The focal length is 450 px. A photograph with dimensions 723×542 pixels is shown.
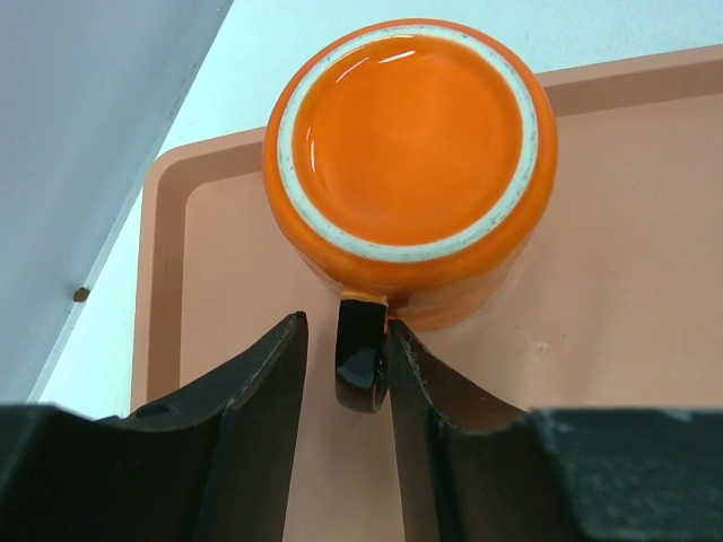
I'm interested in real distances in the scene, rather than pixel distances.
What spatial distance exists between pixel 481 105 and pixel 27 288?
0.799ft

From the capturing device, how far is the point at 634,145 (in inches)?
7.72

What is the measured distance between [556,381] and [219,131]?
8.31 inches

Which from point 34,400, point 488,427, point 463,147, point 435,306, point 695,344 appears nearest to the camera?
point 488,427

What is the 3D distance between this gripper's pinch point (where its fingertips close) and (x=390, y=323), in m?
0.021

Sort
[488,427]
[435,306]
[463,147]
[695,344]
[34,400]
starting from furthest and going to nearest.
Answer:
[34,400]
[695,344]
[435,306]
[463,147]
[488,427]

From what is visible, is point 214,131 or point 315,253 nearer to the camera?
point 315,253

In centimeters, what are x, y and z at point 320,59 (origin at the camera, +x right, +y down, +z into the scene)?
(-1.1, -6.2, 12.6)

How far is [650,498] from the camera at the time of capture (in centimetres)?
2.9

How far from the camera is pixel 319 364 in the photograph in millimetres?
195

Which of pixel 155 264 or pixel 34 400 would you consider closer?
pixel 155 264

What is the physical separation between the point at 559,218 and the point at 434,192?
0.346ft

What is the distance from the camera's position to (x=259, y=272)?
209 millimetres

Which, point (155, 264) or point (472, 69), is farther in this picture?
point (155, 264)

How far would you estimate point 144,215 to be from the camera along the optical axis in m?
0.203

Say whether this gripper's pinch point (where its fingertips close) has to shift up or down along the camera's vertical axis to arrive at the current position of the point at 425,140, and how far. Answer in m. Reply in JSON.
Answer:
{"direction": "up", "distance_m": 0.053}

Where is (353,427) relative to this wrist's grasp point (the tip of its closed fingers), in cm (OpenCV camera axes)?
(0.2, 4.7, 3.8)

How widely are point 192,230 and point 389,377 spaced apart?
0.446ft

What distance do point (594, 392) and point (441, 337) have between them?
0.065m

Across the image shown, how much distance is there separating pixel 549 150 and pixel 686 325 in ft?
0.391

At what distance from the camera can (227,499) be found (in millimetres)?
69

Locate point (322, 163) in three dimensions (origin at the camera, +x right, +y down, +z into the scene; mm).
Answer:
(-10, -31, 121)

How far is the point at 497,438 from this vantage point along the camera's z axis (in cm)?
3.9

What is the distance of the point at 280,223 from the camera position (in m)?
0.121

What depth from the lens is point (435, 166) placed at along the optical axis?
116 mm

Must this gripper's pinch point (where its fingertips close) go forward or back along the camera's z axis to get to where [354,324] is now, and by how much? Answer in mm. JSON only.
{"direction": "back", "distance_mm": 25}

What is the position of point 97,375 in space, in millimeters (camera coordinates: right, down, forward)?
(-133, 51, 224)
